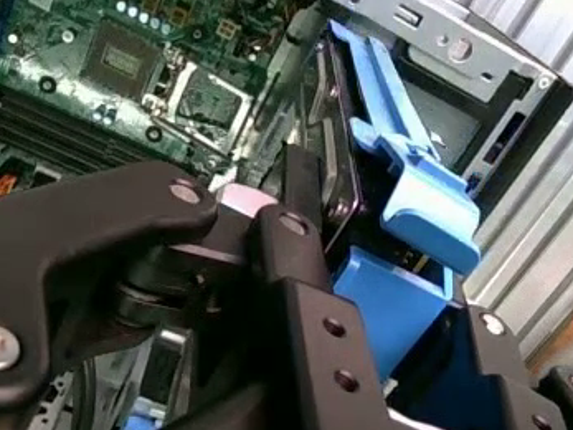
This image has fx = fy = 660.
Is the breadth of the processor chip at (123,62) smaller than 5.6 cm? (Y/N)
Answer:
Y
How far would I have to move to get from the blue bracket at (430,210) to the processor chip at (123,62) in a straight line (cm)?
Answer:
approximately 33.9 cm
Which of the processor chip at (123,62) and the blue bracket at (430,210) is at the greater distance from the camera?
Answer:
the processor chip
